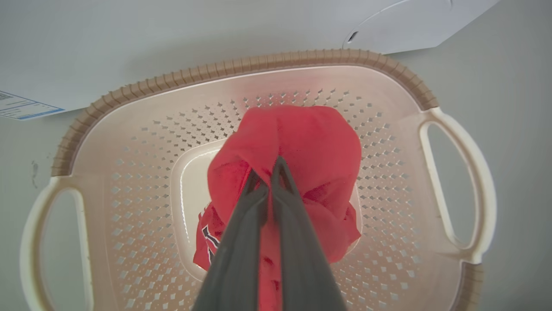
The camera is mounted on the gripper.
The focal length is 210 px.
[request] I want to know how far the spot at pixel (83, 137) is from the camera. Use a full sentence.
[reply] The distance from the camera to the spot at pixel (83, 137) is 158 millimeters.
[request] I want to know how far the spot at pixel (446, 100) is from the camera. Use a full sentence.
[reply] The distance from the camera to the spot at pixel (446, 100) is 337 millimeters.
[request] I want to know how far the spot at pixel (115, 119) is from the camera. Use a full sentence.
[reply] The distance from the camera to the spot at pixel (115, 119) is 172 millimeters.
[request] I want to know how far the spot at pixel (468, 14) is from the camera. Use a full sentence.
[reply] The distance from the camera to the spot at pixel (468, 14) is 222 millimeters.
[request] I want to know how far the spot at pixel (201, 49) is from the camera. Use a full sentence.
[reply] The distance from the camera to the spot at pixel (201, 49) is 212 millimeters.
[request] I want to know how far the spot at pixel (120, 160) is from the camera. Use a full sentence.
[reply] The distance from the camera to the spot at pixel (120, 160) is 197 millimeters.
